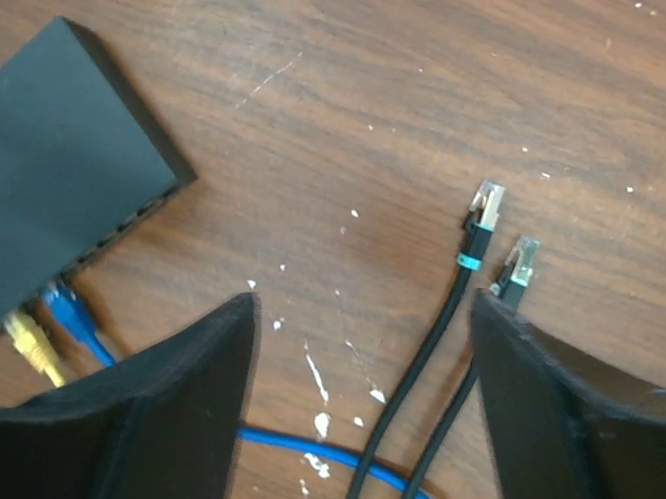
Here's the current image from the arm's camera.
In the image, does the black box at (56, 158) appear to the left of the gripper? Yep.
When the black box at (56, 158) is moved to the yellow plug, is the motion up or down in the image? Down.
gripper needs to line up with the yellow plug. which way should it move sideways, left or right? Left.
